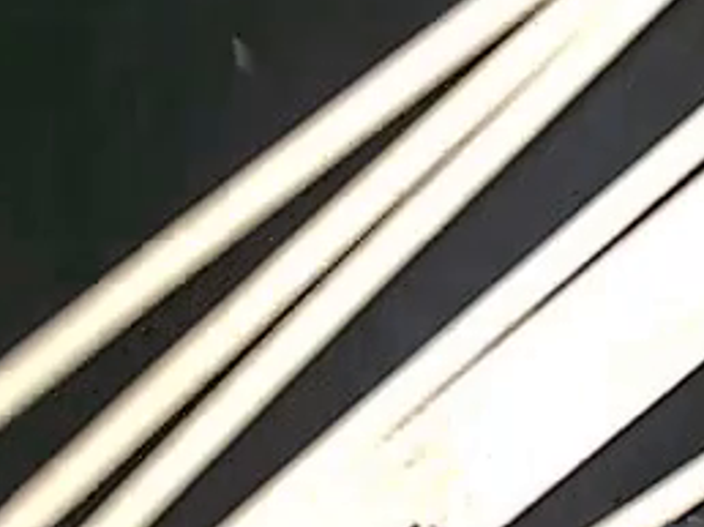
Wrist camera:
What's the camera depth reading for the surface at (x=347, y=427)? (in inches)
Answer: about 8.2 in
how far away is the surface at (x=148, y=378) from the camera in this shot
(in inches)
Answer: about 8.3 in
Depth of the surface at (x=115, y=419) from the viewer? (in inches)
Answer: about 8.3 in
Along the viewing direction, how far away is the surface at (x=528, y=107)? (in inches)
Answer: about 8.2 in
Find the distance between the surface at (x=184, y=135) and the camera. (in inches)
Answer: about 8.3 in
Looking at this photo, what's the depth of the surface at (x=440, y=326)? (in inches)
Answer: about 8.2 in
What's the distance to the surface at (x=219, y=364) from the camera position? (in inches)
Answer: about 8.3 in
